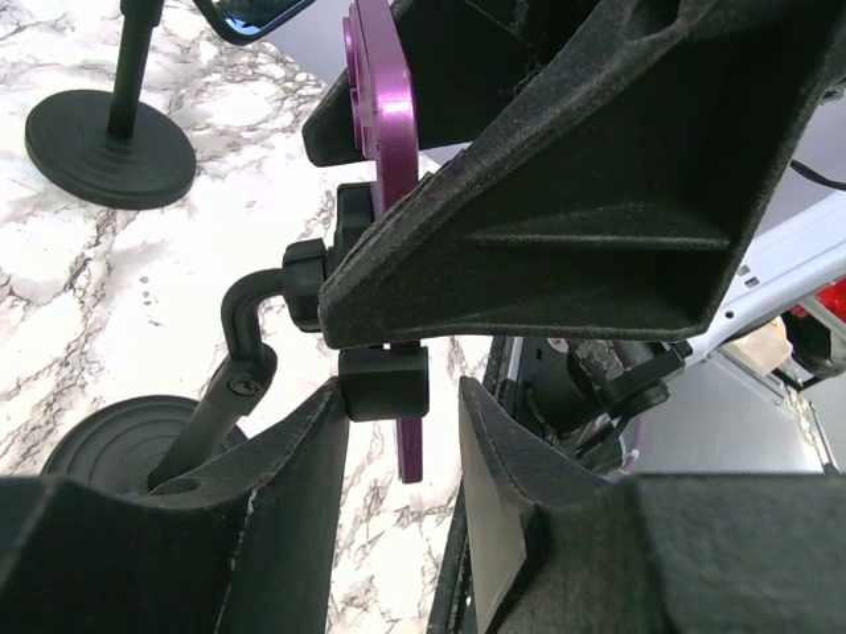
Query: If the wrist turned the camera away from the phone stand at (103,145), would it be turning right or left?
Result: Right
Query: If x were measured rightward from the left edge, which of the phone stand at (103,145) and the image centre would have the higher x, the centre or the object?
Result: The centre
